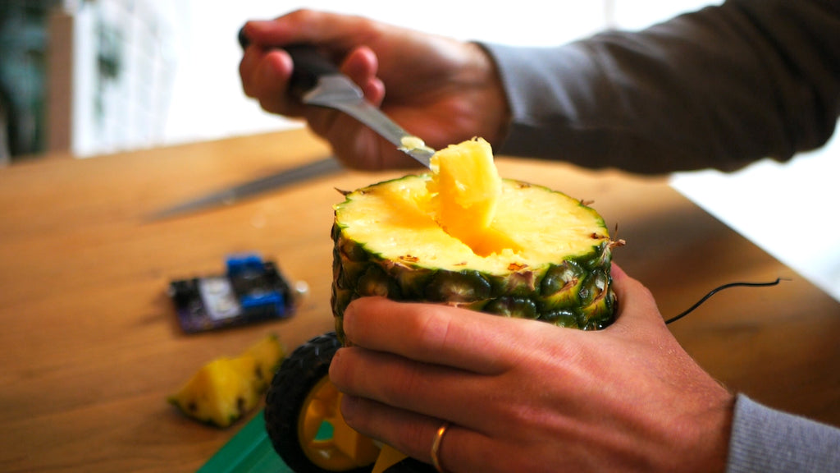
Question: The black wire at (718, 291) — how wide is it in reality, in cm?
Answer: 0.2 cm.

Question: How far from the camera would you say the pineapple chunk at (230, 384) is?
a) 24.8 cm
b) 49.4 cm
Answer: b

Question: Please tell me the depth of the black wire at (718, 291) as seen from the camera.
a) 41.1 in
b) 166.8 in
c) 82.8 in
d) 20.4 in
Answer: d

